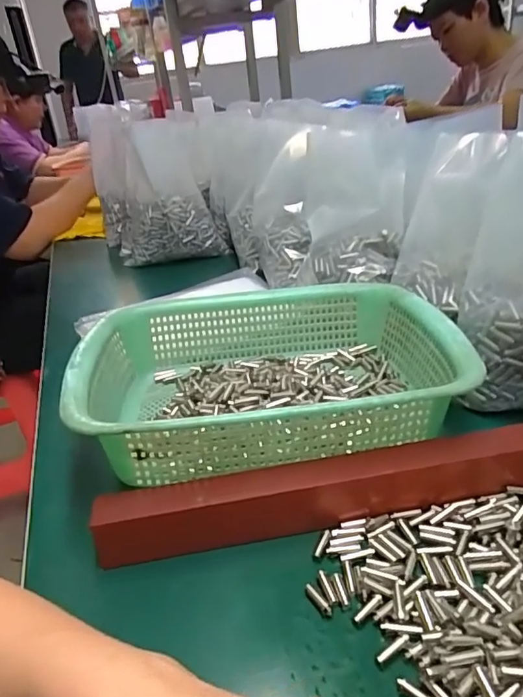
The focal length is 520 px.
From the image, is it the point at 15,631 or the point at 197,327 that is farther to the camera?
the point at 197,327

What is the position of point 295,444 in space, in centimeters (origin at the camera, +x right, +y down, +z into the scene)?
(2.3, 6.6, 35.5)

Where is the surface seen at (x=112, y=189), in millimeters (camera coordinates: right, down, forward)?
(-296, -315, 1023)

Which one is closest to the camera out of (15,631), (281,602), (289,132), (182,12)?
(15,631)

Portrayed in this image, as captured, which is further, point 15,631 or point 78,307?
point 78,307

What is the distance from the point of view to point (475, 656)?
9.69 inches

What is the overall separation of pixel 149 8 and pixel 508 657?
1.866 m

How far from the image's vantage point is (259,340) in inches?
20.89

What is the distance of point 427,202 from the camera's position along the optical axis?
514 mm

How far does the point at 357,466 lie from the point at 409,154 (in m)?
0.429

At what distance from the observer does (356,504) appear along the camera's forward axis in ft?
1.111

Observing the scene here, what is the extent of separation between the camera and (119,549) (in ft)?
1.045

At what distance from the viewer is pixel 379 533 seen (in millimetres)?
323

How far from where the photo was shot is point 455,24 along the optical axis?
53.97 inches

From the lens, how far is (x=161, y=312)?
0.512 m

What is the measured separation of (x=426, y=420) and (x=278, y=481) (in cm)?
11.5

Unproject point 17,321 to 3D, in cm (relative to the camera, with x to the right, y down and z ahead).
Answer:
(-53.4, -5.9, 112.5)

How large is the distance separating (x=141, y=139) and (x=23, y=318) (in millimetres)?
491

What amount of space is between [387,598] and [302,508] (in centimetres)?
7.3

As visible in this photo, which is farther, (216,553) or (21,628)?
(216,553)

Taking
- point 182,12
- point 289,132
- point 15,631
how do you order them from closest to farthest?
point 15,631
point 289,132
point 182,12

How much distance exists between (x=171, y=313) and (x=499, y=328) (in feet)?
0.973

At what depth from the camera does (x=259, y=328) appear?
1.737ft
